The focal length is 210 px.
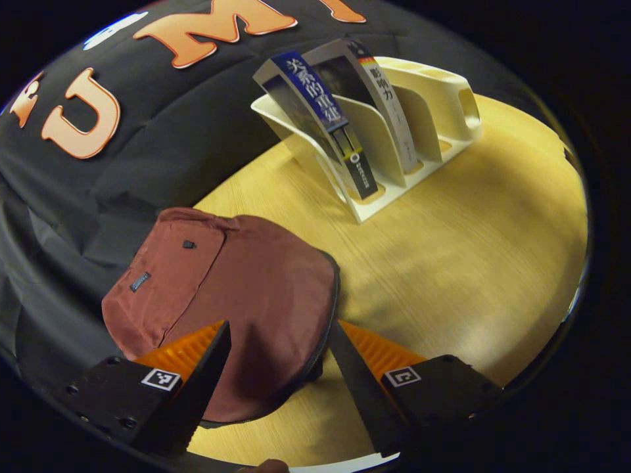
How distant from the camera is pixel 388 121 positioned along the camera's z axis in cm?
21.9

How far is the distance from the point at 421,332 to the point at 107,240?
31.64 inches

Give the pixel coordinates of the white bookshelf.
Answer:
(431, 125)

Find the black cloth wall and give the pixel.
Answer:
(71,217)

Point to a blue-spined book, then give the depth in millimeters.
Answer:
(323, 125), 199 millimeters

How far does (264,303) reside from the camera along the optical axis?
191 mm

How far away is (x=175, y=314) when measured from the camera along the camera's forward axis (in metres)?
0.203

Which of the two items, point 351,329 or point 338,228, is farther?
point 338,228

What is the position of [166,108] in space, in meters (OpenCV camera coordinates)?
(-0.357, -0.387, 0.343)

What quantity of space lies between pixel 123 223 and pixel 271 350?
68.9cm

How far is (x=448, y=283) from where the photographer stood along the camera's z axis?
0.176 m

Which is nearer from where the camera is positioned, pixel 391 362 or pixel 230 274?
pixel 391 362

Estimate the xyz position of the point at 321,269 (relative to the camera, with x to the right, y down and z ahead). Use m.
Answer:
(0.006, 0.037, 0.209)

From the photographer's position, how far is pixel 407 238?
0.744 feet

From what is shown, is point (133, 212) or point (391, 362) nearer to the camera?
point (391, 362)

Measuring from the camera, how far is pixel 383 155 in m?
0.251

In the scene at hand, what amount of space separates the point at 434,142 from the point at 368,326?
0.930 feet

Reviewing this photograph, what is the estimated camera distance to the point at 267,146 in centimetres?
59.1

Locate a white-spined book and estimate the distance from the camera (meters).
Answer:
(390,109), 0.206 meters

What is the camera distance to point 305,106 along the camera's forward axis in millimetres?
187

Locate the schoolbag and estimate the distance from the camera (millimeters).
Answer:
(234, 302), 200 millimeters

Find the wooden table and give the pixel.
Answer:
(478, 263)

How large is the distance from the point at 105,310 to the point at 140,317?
0.304 feet
